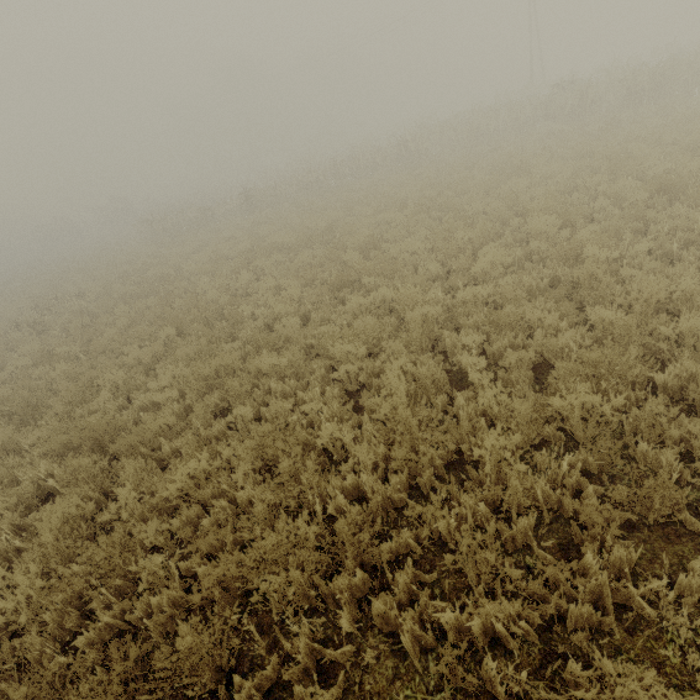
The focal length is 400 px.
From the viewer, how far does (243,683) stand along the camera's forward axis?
287 centimetres

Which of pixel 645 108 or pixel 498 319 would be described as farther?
pixel 645 108

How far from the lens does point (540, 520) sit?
3597 millimetres

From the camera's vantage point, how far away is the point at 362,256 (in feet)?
37.9

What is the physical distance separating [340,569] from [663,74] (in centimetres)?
2555

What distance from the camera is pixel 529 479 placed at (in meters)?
3.58

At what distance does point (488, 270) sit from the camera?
767cm

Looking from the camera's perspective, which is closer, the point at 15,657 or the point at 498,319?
the point at 15,657

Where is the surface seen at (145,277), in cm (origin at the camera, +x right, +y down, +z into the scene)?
(-861, -303, 1680)

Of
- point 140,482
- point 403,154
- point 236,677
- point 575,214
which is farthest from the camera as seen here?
point 403,154

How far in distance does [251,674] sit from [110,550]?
1.87 metres

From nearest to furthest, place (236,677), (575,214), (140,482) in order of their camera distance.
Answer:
(236,677) < (140,482) < (575,214)

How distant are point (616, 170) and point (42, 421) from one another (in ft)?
48.5

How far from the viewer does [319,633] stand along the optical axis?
3.19 meters

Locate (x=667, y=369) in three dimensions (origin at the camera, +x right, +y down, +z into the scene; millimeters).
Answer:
(3514, 225, 4342)

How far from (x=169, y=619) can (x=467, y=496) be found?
3035 mm

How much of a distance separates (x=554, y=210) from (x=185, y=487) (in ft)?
32.0

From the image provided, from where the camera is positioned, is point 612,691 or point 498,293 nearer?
point 612,691

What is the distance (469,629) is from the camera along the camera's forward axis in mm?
2907

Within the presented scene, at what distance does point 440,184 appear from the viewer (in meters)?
17.0

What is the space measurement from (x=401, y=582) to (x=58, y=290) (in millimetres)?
23700
